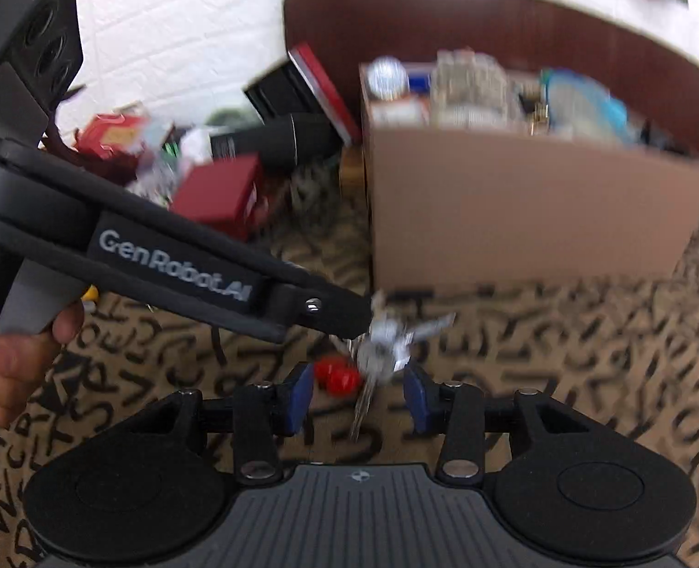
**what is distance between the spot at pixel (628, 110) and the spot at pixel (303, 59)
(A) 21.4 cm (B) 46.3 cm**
(B) 46.3 cm

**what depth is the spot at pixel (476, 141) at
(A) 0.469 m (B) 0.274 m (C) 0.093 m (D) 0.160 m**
(D) 0.160 m

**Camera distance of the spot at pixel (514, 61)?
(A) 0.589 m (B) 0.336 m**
(B) 0.336 m

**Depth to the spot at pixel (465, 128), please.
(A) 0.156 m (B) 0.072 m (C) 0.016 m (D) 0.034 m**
(A) 0.156 m

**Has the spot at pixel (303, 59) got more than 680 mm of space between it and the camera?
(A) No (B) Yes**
(A) No

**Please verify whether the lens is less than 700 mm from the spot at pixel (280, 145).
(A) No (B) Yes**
(B) Yes

